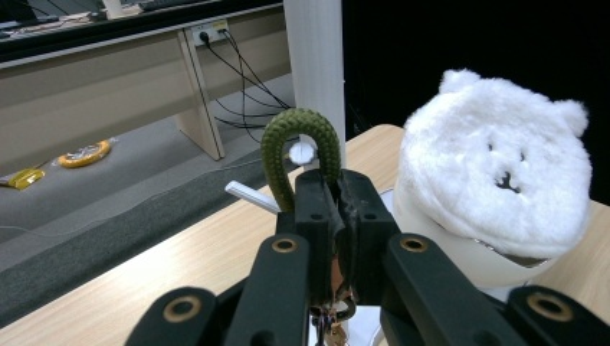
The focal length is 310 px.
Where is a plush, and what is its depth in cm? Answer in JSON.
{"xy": [494, 169], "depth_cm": 22.3}
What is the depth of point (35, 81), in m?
1.06
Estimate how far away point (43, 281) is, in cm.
115.6
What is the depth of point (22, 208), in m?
1.51
